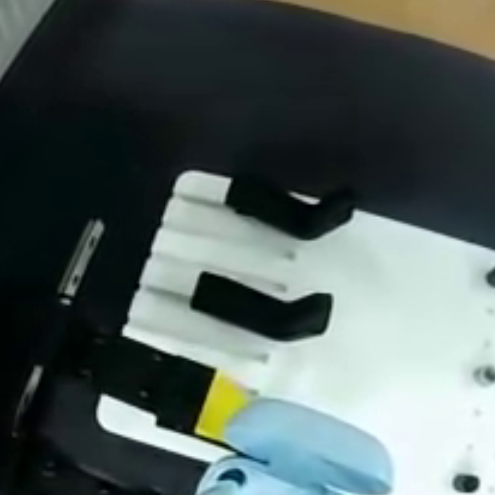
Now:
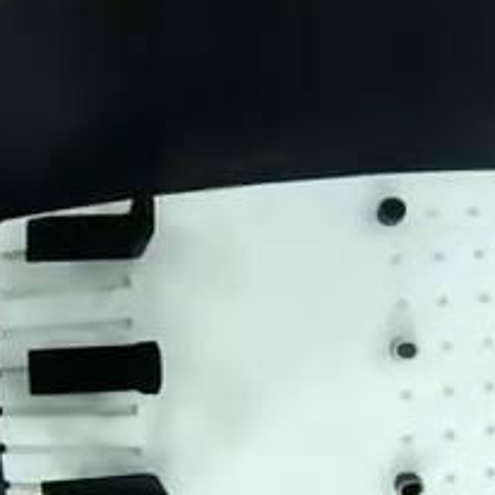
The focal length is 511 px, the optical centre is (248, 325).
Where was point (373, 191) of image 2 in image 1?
[489, 258]
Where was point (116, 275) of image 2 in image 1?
[284, 247]
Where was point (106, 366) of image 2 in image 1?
[265, 308]
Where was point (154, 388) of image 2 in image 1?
[317, 330]
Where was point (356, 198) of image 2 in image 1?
[477, 258]
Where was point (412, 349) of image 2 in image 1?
[488, 380]
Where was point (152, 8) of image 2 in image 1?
[357, 69]
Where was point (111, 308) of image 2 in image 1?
[270, 270]
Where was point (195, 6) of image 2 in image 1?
[390, 82]
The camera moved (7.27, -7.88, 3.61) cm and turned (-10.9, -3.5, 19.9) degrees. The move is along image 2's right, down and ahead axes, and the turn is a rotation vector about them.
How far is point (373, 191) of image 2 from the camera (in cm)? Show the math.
Match in image 1: (489, 258)
Lens distortion: too large to triangulate
Estimated depth ≈ 22.0 cm
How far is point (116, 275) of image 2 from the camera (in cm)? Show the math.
Match in image 1: (284, 247)
Lens distortion: small
Corrected for the turn = (284, 247) rotated by (10.9, 3.5, -19.9) degrees = (270, 131)
Disparity in x = 270 - 116 = 154 px
Pixels from centre = 270 - 248 = 22 px
Depth = (focal length × move right - pixels from centre × move ahead) / disparity = (511 × 7.27 - 22 × 3.61) / 154 = (3714.97 - 79.42) / 154 = 3635.55 / 154 = 23.6 cm
